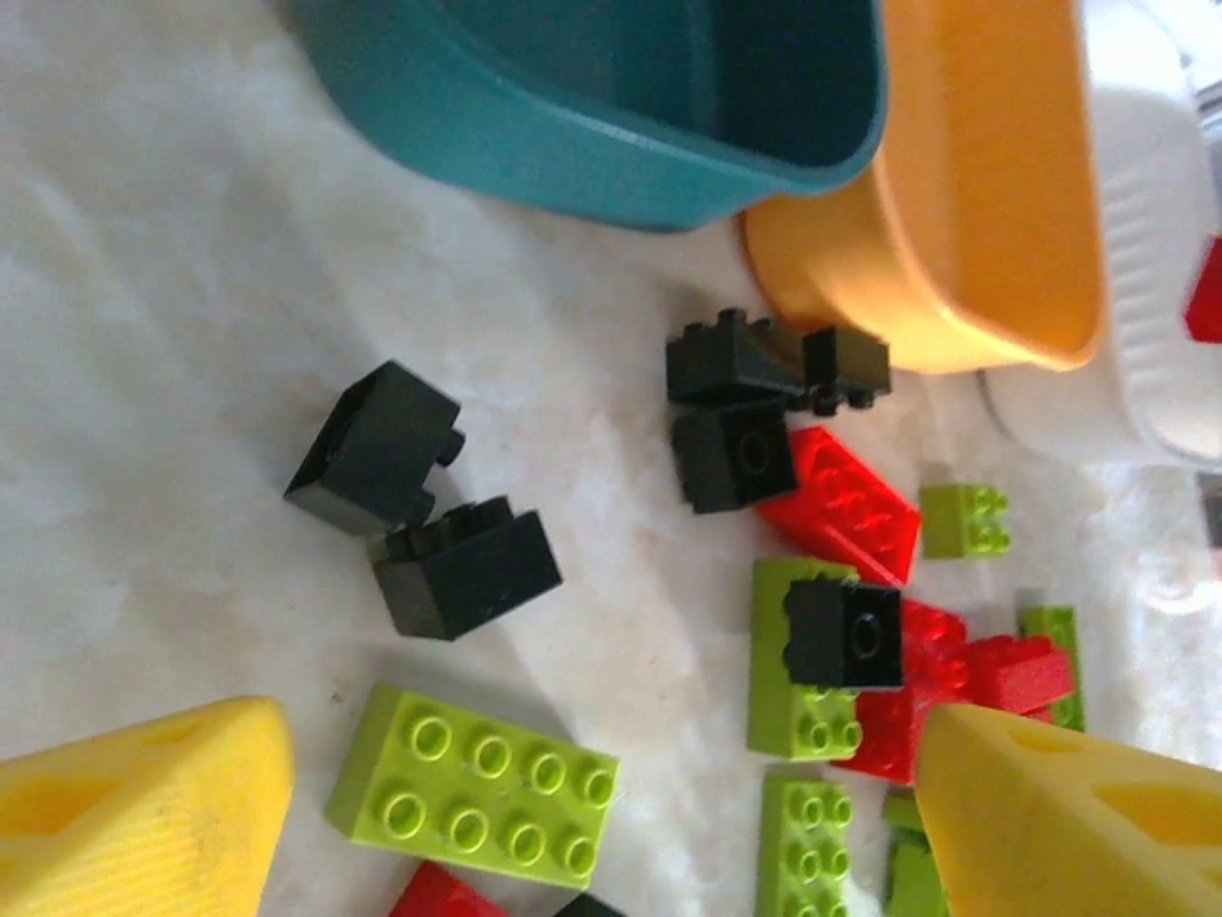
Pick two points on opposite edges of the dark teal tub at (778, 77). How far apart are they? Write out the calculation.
Real size ≈ 14.5 cm
Edges: (346, 115), (883, 115)
Size in pixels = 883 − 346 = 537 px
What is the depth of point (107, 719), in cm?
14.8
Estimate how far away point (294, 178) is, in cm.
18.5
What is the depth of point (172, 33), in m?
0.172
